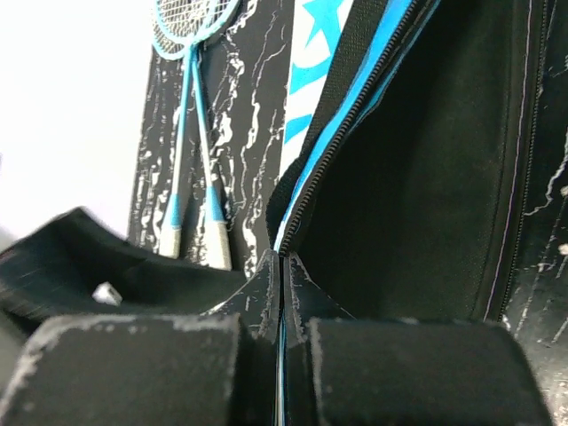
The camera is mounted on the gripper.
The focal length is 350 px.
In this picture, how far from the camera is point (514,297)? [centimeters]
22.9 centimeters.
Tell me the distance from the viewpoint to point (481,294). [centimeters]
22.4 centimeters.
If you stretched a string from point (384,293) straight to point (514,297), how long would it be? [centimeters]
8.4 centimeters.
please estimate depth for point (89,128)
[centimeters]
56.9 centimeters.
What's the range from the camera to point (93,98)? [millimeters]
562 millimeters.
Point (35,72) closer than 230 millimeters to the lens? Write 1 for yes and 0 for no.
0
